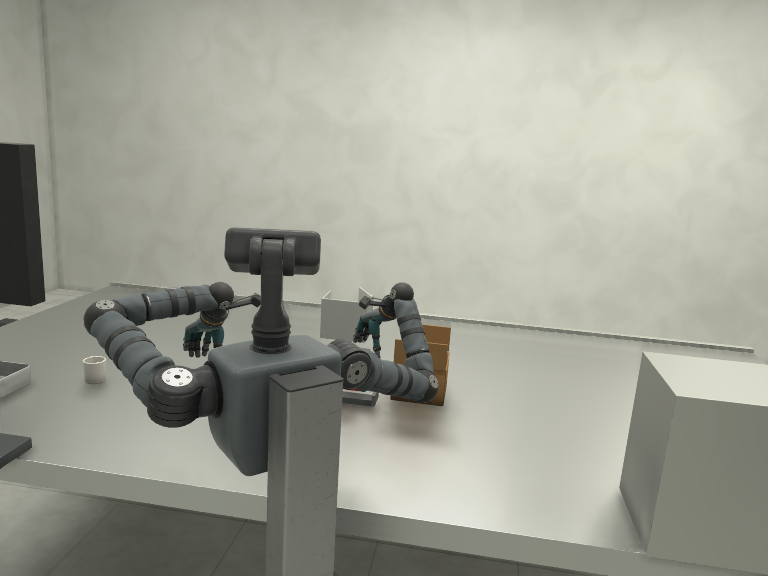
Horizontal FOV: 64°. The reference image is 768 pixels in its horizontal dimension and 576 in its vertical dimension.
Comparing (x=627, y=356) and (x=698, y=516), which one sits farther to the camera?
(x=627, y=356)

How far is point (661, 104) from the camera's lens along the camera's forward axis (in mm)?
5011

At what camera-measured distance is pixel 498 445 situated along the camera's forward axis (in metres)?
1.799

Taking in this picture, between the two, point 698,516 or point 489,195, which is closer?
point 698,516

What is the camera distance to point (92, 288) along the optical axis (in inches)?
244.66

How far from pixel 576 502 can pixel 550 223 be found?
4099 mm

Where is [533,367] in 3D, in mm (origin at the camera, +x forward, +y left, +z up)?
(2455, -597, -318)

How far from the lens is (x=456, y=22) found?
5115 millimetres

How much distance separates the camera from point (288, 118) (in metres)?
5.515

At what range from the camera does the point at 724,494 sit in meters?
1.285

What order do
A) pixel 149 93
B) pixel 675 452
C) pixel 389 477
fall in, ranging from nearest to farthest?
pixel 675 452 → pixel 389 477 → pixel 149 93

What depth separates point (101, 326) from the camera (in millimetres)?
1207

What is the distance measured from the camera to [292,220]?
18.777ft

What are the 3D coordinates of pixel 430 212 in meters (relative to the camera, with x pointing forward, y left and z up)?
(5.505, -0.417, 0.676)

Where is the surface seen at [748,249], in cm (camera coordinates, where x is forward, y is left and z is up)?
(515.5, -305.8, 32.3)

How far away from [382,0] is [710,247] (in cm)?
346.5

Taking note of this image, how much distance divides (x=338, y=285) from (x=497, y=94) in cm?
221.1

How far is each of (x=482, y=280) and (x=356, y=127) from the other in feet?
5.811

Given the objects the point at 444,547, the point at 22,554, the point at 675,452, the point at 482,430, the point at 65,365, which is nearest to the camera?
the point at 675,452

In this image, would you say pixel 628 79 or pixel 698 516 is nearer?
pixel 698 516

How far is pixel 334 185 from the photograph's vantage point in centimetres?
558.7

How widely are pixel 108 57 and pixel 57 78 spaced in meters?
0.569

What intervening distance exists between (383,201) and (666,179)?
2.404 m
